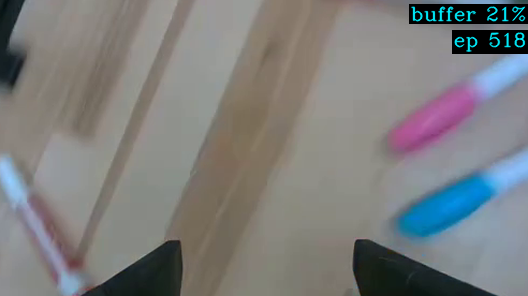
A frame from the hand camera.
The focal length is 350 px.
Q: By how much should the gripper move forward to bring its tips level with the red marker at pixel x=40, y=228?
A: approx. 7.4cm
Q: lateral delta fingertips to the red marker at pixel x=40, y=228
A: 11.7cm to the left
